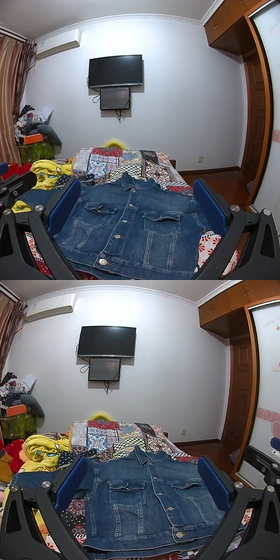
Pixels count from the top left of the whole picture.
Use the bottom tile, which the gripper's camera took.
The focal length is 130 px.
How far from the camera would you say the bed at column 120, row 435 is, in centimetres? 92.3 centimetres, roughly.
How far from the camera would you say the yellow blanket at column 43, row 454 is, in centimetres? 52.1 centimetres, roughly.
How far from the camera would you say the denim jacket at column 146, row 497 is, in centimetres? 37.0 centimetres, roughly.
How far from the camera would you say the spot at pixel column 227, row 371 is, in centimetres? 191.4 centimetres, roughly.
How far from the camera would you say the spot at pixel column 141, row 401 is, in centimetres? 176.0 centimetres, roughly.
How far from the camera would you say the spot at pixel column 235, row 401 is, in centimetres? 178.1 centimetres, roughly.
